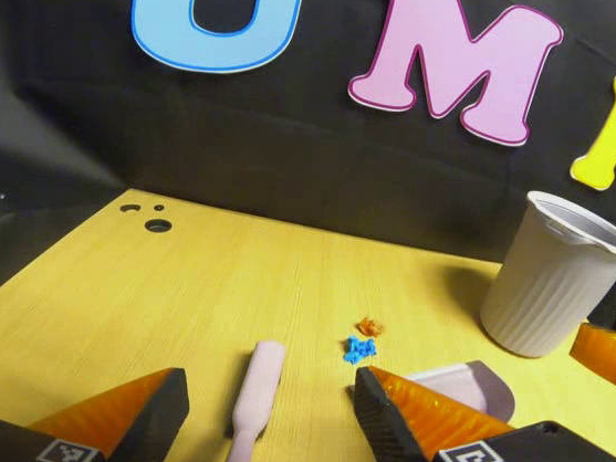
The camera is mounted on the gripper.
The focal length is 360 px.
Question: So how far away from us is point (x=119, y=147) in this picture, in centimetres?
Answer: 64.2 cm.

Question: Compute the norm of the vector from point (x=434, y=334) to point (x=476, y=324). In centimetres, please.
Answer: I'd say 10.2 cm.

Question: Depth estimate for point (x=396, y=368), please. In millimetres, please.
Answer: 433 mm.

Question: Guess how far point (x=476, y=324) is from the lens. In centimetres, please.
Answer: Estimated at 54.6 cm.

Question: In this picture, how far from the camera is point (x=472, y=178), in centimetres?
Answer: Roughly 64.1 cm from the viewpoint.

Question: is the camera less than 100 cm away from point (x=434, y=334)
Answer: yes

